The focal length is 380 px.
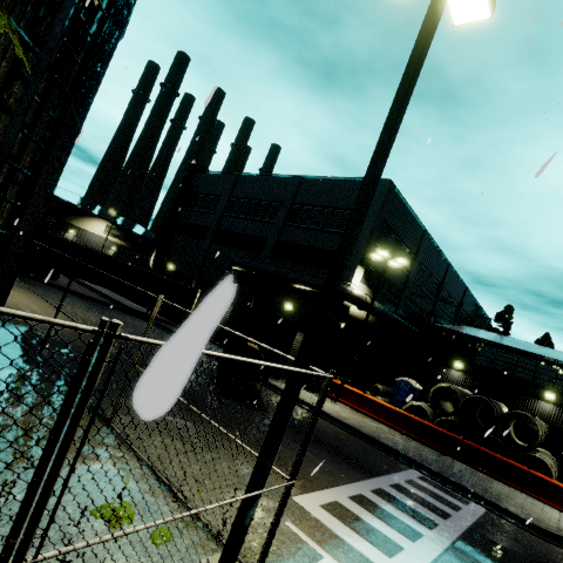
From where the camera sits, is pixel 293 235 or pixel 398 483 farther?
pixel 293 235

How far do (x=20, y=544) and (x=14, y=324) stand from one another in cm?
1448

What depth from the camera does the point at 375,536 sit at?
782cm

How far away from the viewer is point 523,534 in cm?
1139

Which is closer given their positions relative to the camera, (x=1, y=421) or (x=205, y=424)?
(x=1, y=421)

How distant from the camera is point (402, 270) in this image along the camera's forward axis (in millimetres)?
30149

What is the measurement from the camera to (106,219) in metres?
59.2

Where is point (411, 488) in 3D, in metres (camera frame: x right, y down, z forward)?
(4.39, 7.01, 11.98)

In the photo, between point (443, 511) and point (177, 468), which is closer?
point (177, 468)

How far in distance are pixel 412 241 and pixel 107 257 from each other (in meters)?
24.1

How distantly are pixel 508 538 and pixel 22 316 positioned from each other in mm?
14011

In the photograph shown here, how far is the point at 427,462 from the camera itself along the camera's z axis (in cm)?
1534

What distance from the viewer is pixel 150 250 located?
3931cm

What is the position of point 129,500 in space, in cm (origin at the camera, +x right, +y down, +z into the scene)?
(-243, 356, 599)

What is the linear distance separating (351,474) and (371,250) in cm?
1687

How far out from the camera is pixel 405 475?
13.2 m

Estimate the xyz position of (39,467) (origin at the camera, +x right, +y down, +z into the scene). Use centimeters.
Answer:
(-151, 117, 236)

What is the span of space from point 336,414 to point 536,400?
50.9 ft

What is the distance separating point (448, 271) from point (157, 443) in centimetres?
3524

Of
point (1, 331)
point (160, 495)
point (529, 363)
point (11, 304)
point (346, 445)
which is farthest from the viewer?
point (529, 363)

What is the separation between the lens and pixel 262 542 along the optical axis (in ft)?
19.8

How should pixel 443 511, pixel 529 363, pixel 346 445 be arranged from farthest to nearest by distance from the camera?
pixel 529 363 → pixel 346 445 → pixel 443 511

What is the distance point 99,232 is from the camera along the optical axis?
58.8 meters
